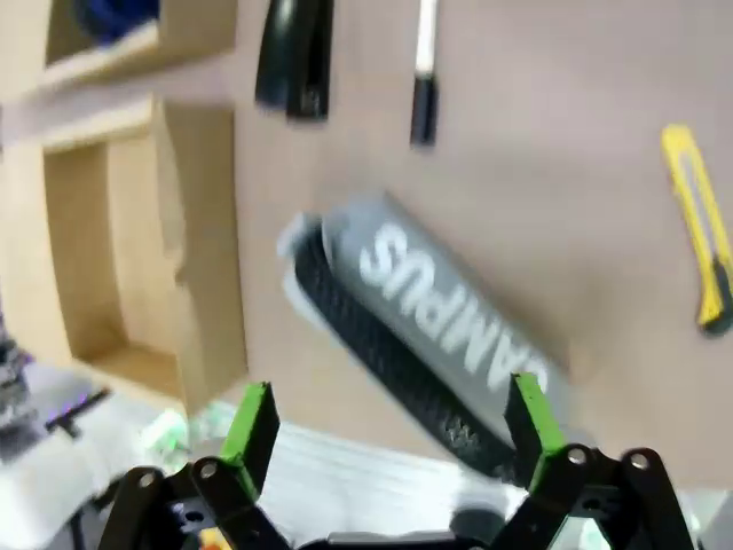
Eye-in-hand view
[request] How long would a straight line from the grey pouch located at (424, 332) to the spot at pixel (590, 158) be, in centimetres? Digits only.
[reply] 15.8
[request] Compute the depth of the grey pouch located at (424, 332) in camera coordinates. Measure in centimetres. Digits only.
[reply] 26.0
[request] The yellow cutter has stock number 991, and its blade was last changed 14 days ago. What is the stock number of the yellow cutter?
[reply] The yellow cutter's stock number is 991.
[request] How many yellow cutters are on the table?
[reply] Just one
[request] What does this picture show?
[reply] It shows a robot gripper above a work surface holding stationery items, including a grey case, next to some wooden boxes.
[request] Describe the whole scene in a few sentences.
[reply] A grey zippered case with white lettering lies on a light brown surface, with a black stapler-like object, a pen or marker and a yellow cutter around it. Light wooden boxes stand along the left side. Black gripper fingers with green tips reach in from the bottom, and the image is somewhat blurry.
